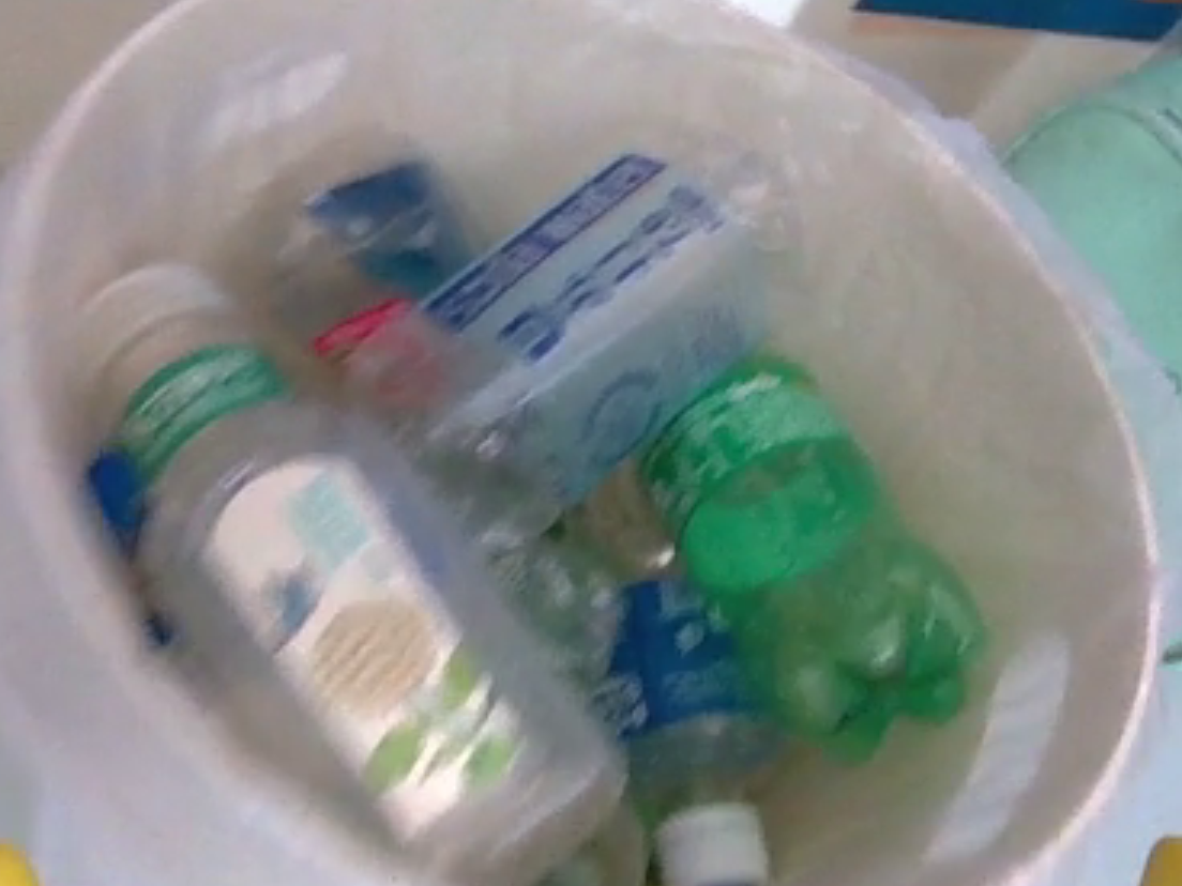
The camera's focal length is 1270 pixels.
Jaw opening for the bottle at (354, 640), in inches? 2.2 inches.
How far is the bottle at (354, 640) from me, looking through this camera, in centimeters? 24.0 centimeters.
